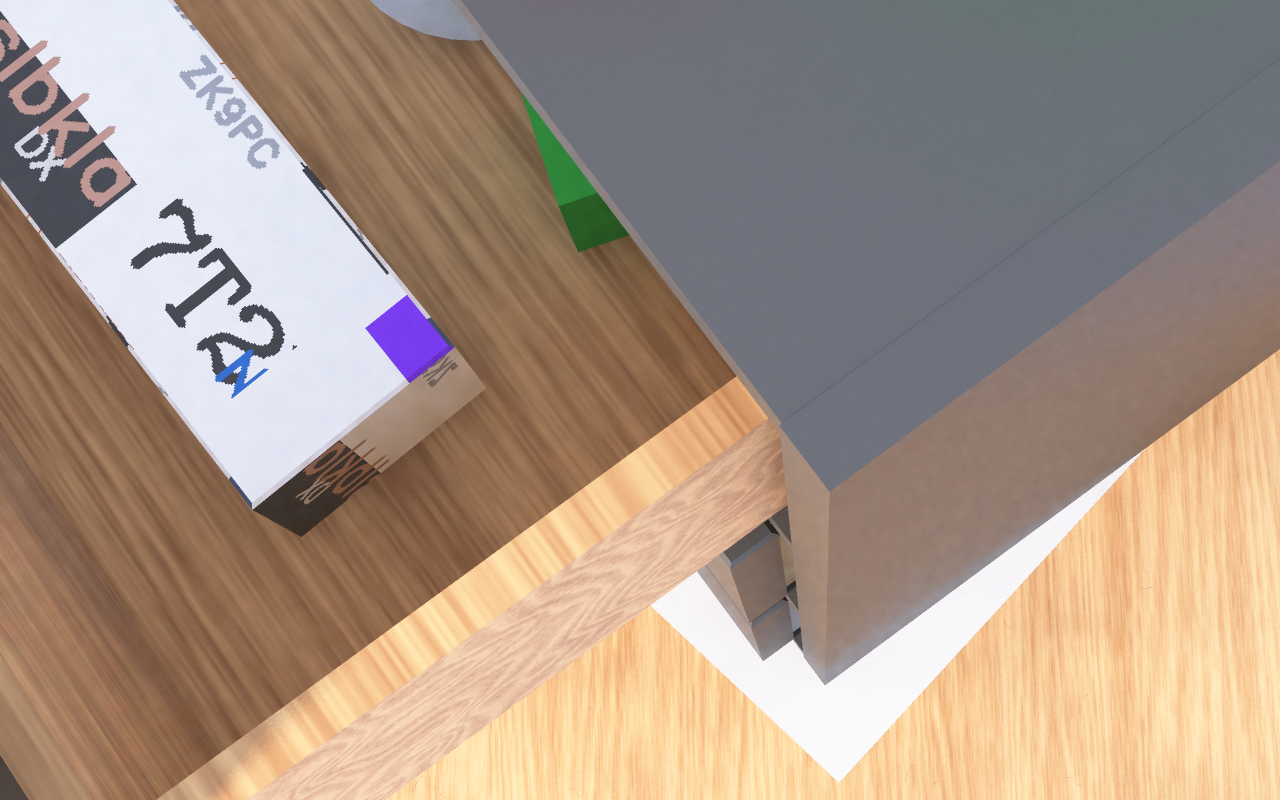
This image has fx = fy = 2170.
[INFO] the surface at (290, 126) z-depth (mm): 441
[INFO] depth of the surface at (268, 279) (mm): 394
[INFO] sensor-to-surface at (43, 43) distance (mm): 406
[INFO] the surface at (588, 506) camera depth (mm): 325
[INFO] the surface at (674, 650) observed depth (mm): 694
[INFO] Euclidean the surface at (290, 126)–the surface at (268, 279) (mm): 58
[INFO] depth of the surface at (98, 251) (mm): 398
